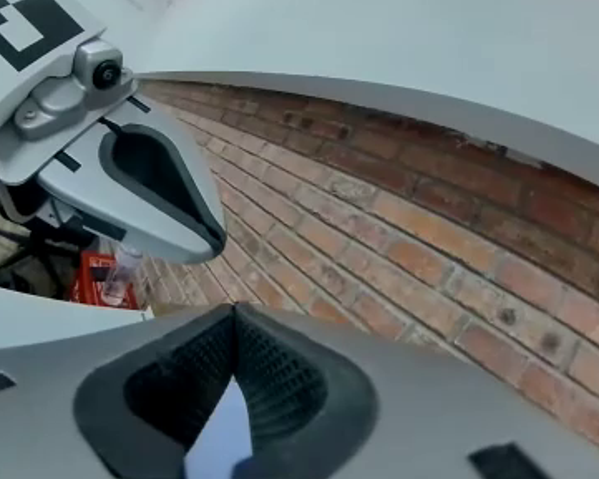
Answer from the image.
<question>Distance from camera: which is greater, point (85, 27) or point (443, 282)? Answer in a sentence.</question>
<answer>Point (443, 282) sits farther back.</answer>
<question>Which of the two, point (143, 159) or point (248, 206), is further from the camera? Answer in a sentence.</question>
<answer>Point (248, 206) is deeper.</answer>
<question>is the camera less than 10cm away from point (352, 360)
Reply YES or NO.</question>
<answer>YES</answer>
<question>For my depth test, please say which of point (118, 282) and point (158, 232) is the farther object. Answer in a sentence.</question>
<answer>Point (118, 282) is the farther one.</answer>
